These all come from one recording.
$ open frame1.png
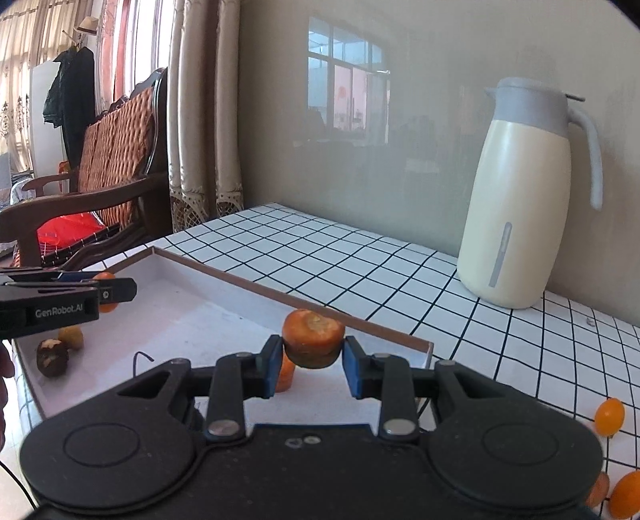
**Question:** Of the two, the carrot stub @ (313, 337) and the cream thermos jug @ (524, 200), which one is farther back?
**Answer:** The cream thermos jug.

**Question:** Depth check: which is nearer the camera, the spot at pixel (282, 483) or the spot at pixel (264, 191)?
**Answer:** The spot at pixel (282, 483).

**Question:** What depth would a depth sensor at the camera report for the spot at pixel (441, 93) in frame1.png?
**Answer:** 366 millimeters.

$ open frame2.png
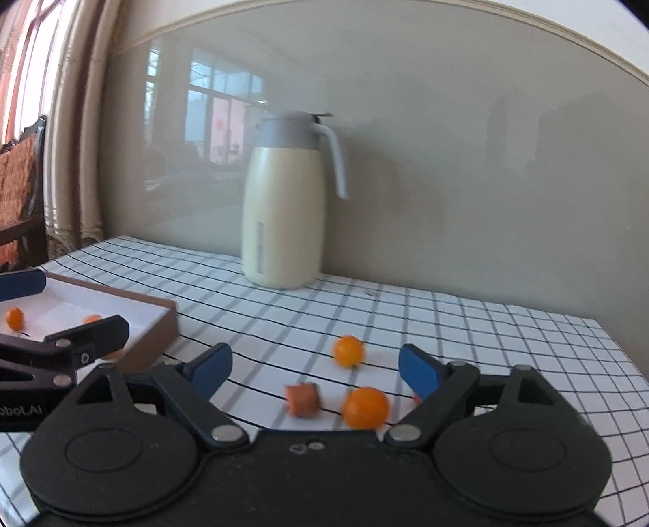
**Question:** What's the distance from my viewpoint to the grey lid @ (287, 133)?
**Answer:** 399 millimeters.

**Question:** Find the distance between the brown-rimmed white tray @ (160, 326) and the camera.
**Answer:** 283 millimeters.

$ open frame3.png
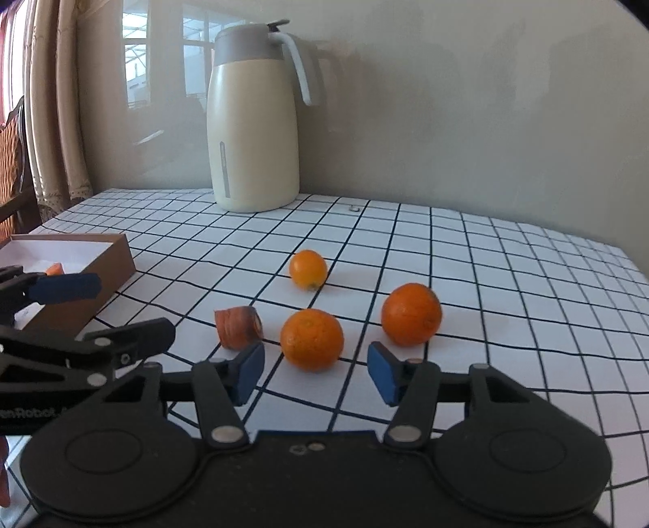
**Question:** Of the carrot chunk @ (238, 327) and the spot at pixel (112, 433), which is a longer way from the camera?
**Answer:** The carrot chunk @ (238, 327).

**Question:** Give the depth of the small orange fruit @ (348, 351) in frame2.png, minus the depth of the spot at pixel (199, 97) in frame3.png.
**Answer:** -160 millimeters.

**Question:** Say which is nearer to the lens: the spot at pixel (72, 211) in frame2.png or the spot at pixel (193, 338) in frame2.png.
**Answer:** The spot at pixel (193, 338) in frame2.png.

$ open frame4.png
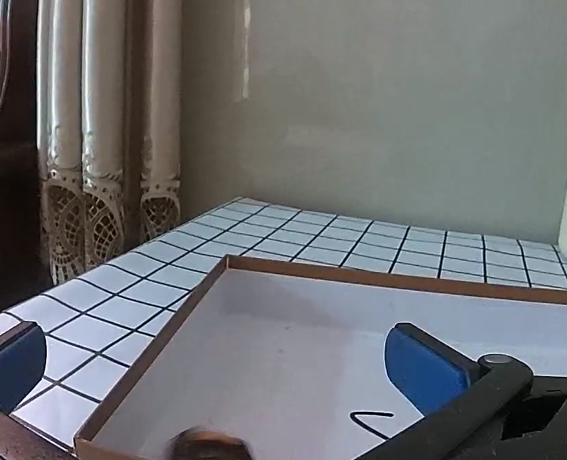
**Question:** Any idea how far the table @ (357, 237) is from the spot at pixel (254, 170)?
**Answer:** 212 millimeters.

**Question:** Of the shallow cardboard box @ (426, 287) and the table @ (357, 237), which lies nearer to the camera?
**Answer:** The shallow cardboard box.

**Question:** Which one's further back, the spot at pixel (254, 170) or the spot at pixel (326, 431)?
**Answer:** The spot at pixel (254, 170).

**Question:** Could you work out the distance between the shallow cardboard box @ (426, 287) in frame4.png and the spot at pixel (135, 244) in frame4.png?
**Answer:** 470 millimeters.

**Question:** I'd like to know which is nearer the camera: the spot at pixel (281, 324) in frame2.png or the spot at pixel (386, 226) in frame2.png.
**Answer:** The spot at pixel (281, 324) in frame2.png.

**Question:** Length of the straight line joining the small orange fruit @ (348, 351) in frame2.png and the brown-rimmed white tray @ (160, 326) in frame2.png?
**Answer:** 197 millimeters.

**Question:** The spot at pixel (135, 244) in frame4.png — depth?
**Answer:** 705 millimeters.

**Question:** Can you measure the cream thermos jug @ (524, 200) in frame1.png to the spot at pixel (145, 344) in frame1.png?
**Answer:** 415 millimeters.

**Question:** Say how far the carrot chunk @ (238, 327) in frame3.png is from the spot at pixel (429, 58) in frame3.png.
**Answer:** 424 millimeters.

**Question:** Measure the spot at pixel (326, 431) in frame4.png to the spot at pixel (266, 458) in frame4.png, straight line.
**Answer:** 39 millimeters.

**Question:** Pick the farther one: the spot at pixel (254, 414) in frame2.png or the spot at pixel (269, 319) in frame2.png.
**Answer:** The spot at pixel (269, 319) in frame2.png.

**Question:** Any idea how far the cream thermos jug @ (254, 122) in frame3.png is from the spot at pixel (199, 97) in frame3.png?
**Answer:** 224 millimeters.

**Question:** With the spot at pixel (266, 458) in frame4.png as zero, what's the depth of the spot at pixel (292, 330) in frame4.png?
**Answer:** 128 millimeters.

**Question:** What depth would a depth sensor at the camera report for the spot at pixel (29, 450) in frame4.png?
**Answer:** 64 millimeters.

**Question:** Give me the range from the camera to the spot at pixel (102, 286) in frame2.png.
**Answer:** 324 millimeters.

